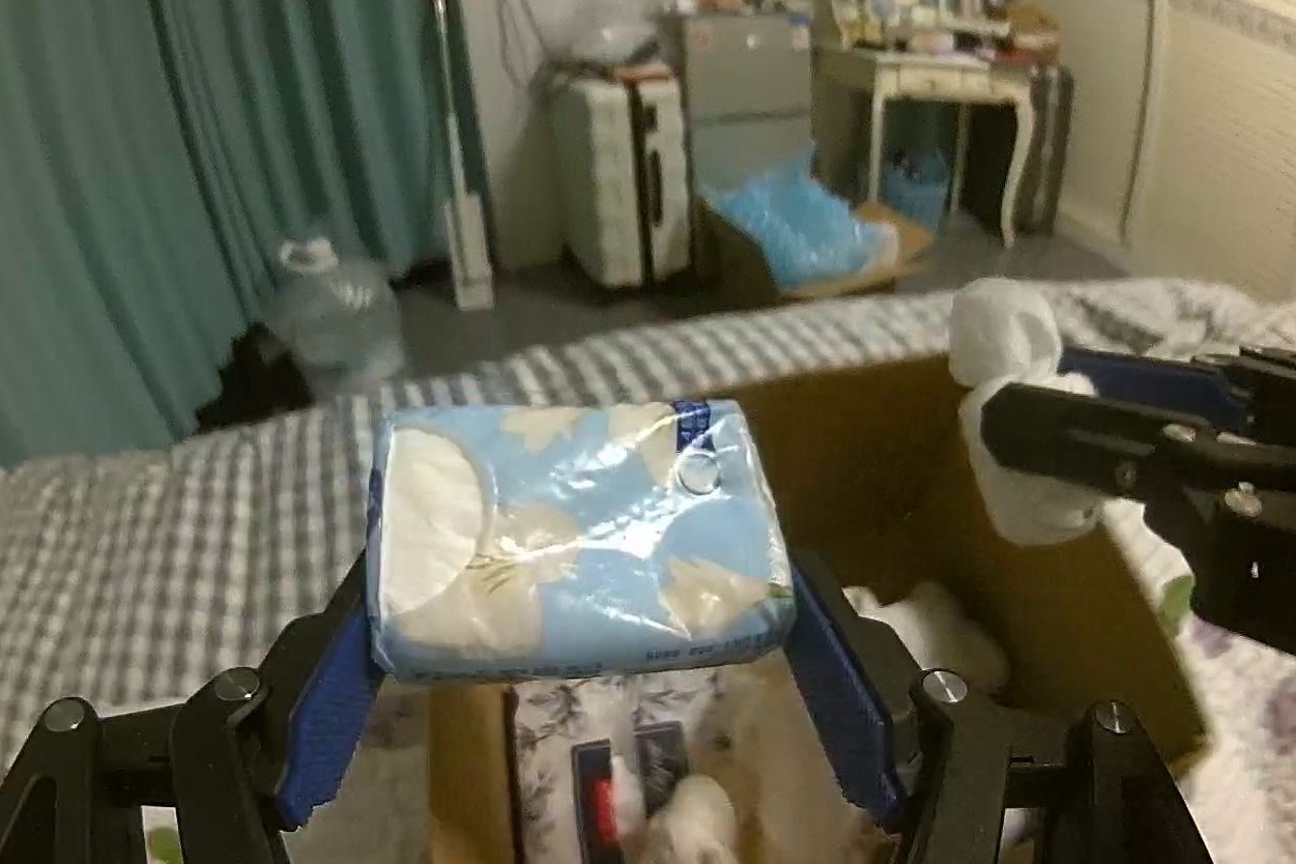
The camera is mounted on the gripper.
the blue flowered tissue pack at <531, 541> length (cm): 6.8
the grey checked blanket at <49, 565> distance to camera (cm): 29.4
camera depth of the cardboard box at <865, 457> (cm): 24.7
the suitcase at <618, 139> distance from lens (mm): 1529
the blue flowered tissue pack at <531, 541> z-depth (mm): 98
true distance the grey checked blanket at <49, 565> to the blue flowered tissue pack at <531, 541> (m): 0.402
